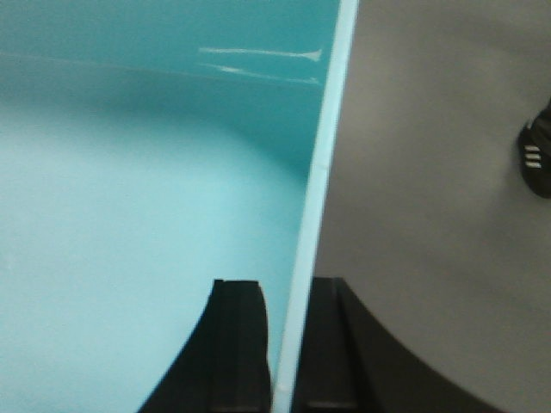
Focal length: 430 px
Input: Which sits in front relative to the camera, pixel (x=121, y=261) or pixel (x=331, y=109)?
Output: pixel (x=331, y=109)
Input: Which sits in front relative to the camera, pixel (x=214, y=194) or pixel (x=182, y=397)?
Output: pixel (x=182, y=397)
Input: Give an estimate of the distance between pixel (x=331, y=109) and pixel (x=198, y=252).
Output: ~10.8 cm
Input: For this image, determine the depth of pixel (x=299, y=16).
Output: ~19.5 cm
